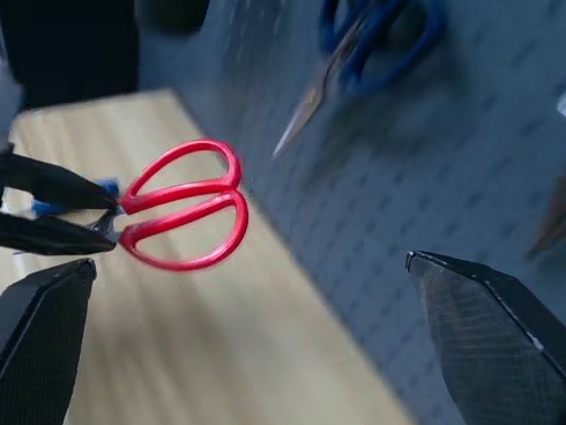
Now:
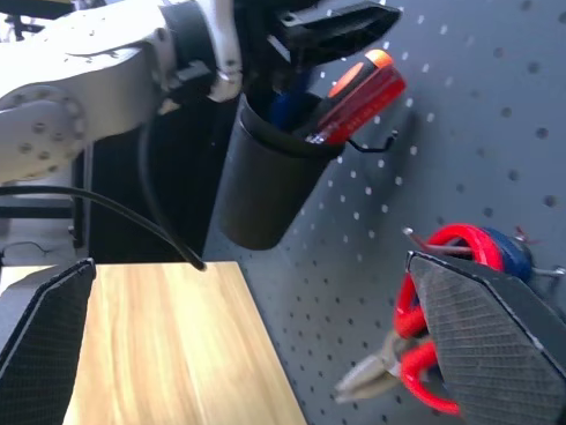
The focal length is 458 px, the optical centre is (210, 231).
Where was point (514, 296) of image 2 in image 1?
on the gripper
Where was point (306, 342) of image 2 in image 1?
[242, 130]
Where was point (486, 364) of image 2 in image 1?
on the gripper
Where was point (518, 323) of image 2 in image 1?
on the gripper
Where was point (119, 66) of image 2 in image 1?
out of view
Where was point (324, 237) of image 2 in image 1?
[240, 18]
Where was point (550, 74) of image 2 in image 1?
out of view
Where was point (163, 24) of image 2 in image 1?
out of view
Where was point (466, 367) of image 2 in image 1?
on the gripper
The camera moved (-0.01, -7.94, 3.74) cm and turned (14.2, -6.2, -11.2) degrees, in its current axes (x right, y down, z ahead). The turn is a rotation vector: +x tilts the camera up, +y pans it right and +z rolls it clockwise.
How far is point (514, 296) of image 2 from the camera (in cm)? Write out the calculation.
In image 1: it moves with the camera, so can't triangulate
Depth ~ 7.7 cm
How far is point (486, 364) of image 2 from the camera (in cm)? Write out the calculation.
In image 1: it moves with the camera, so can't triangulate
Depth ~ 7.7 cm
